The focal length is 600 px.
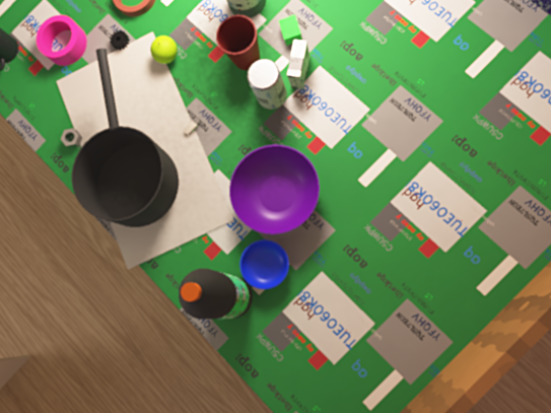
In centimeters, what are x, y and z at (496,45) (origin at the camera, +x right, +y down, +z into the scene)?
(45.8, -33.5, 126.9)

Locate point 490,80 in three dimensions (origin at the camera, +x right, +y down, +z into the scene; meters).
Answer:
(0.442, -0.259, 1.258)

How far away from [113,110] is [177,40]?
0.842 feet

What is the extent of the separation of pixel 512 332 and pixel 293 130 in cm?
60.7

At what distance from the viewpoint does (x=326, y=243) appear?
1248 millimetres

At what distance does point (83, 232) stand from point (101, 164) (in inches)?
40.47

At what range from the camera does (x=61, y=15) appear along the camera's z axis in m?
1.385

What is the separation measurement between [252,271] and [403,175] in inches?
14.63

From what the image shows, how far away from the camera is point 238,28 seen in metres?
1.287

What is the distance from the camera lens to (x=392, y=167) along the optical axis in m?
1.256

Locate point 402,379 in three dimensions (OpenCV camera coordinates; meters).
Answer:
(0.248, 0.338, 1.179)

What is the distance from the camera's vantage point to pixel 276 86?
1.214 metres

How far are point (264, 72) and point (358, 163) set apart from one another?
0.273 m

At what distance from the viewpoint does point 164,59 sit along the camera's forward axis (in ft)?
4.376

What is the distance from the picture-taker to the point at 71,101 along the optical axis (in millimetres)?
1393

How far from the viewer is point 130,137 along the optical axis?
130.1cm

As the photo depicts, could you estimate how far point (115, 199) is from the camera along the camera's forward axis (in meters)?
1.329
